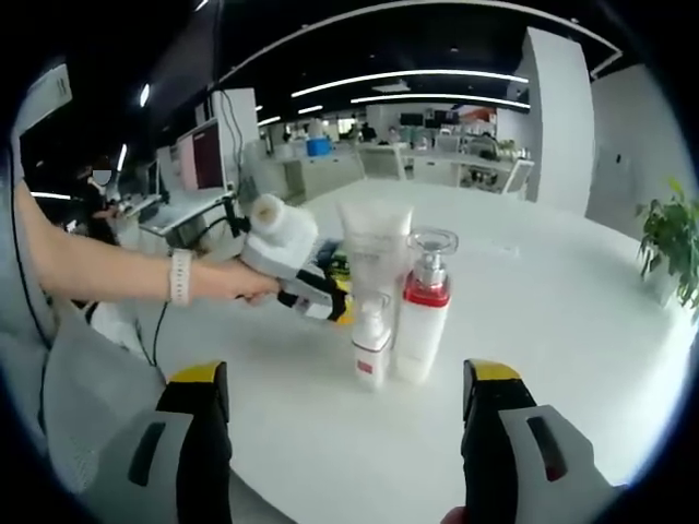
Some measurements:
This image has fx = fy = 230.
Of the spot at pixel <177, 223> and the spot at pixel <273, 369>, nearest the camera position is the spot at pixel <273, 369>.
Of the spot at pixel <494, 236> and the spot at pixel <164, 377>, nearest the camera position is the spot at pixel <164, 377>.
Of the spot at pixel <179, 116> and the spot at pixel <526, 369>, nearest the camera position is the spot at pixel <526, 369>.
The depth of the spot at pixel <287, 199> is 360.9 centimeters.
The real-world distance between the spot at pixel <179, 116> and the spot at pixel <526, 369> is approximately 100.2 centimeters.
